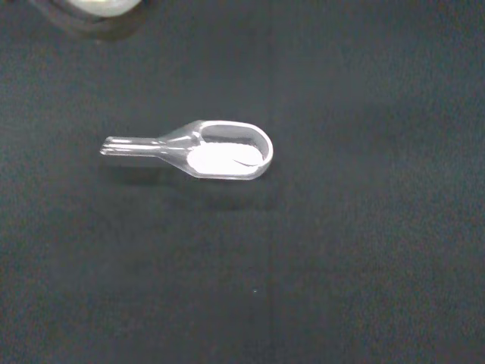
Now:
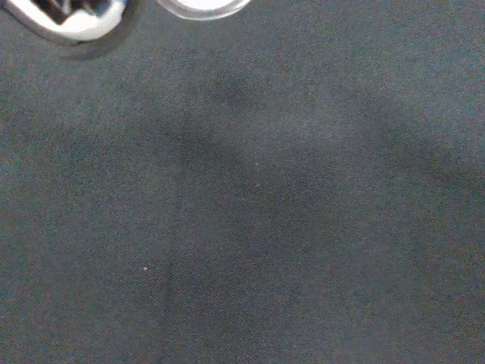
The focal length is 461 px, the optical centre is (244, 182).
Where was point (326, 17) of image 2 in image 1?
[355, 114]
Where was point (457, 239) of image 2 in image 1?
[464, 257]
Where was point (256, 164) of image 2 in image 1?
[317, 219]
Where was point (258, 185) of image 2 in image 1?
[320, 232]
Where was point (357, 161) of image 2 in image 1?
[386, 211]
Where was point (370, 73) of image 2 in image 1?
[390, 149]
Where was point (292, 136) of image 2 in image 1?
[340, 198]
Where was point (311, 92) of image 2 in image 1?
[349, 168]
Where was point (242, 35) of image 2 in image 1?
[298, 135]
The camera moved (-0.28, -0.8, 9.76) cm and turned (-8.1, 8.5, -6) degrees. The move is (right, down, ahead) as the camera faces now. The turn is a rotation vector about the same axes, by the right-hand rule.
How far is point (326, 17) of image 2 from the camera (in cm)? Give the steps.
In image 1: (355, 114)
Lens distortion: small
With the camera's turn undone = (355, 114) rotated by (8.1, -8.5, 6) degrees = (297, 57)
Disparity in y = 57 - 17 = 40 px
Pixels from centre = 57 - 182 = -125 px
Depth = (focal length · move down - pixels from centre · move ahead) / disparity = (461 · (-0.8) - (-125) · 9.76) / 40 = (-368.8 - (-1220)) / 40 = 851.2 / 40 = 21.3 cm
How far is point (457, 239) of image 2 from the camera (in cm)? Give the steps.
In image 1: (464, 257)
Lens distortion: small
With the camera's turn undone = (464, 257) rotated by (8.1, -8.5, 6) degrees = (378, 206)
Disparity in x = 378 - 457 = -79 px
Pixels from centre = 378 - 244 = 134 px
Depth = (focal length · move right - pixels from centre · move ahead) / disparity = (461 · (-0.28) - 134 · 9.76) / (-79) = (-129.08 - 1307.84) / (-79) = -1436.92 / (-79) = 18.2 cm
